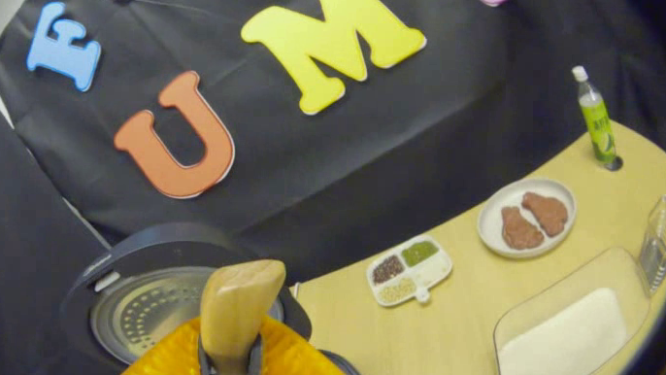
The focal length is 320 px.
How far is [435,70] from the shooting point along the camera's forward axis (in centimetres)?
68.2

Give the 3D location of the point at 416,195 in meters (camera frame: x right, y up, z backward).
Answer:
(0.218, -0.022, -0.782)

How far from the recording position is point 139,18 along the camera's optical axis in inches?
22.99

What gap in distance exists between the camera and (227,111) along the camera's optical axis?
2.276 feet

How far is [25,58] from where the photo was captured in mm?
530

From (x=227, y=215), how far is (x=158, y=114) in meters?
0.35

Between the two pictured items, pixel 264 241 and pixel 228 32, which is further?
pixel 264 241

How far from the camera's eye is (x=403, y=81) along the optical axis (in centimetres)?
69.5

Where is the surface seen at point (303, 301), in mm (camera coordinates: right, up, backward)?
(-57, -316, -718)

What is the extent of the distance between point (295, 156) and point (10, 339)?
1.00 metres

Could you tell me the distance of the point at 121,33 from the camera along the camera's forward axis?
58.8 cm

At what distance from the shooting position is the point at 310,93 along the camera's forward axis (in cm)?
69.7

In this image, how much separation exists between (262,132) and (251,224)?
0.27 meters

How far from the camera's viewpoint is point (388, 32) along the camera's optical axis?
0.66 meters

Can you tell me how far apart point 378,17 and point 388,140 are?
339 millimetres

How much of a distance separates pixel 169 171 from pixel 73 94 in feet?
1.34

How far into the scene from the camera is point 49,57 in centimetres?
55.5

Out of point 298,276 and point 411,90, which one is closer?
point 411,90

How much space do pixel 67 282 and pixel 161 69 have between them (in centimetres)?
73.5

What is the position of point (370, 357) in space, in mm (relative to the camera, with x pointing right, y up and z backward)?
(94, -331, -472)
